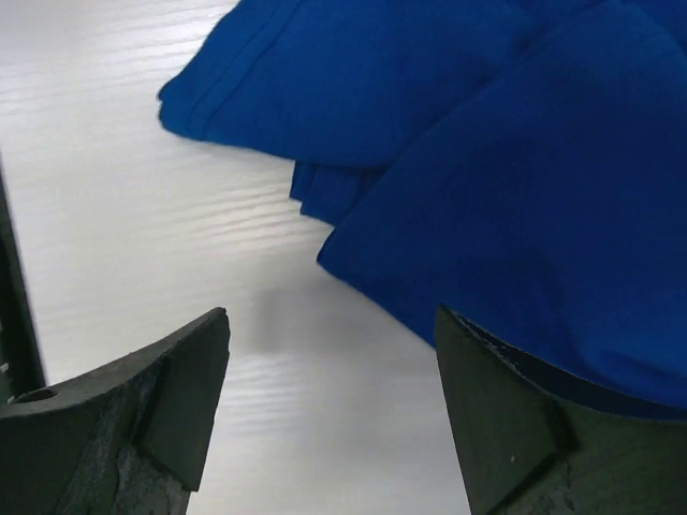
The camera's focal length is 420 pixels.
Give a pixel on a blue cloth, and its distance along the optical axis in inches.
(515, 161), 5.9 inches

